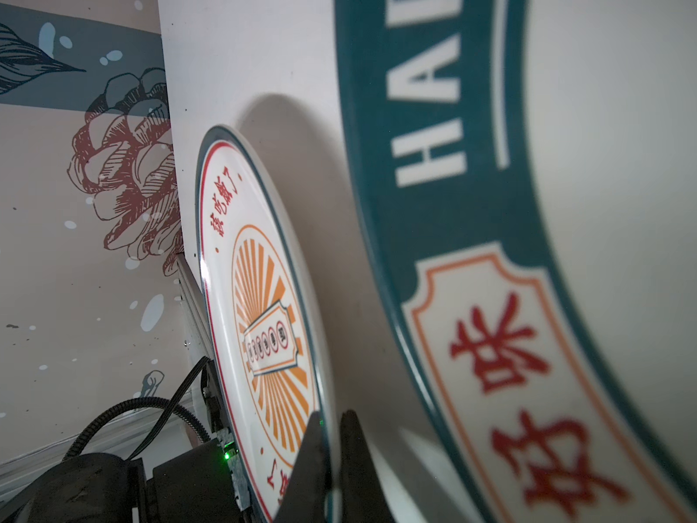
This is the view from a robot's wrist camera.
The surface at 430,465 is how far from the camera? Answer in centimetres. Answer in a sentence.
The image puts the surface at 430,465 at a depth of 7.9 cm.
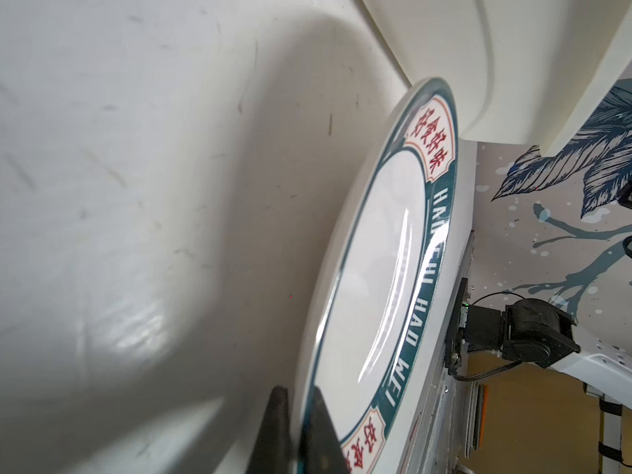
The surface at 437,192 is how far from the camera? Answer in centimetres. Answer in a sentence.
The image puts the surface at 437,192 at a depth of 19.4 cm.
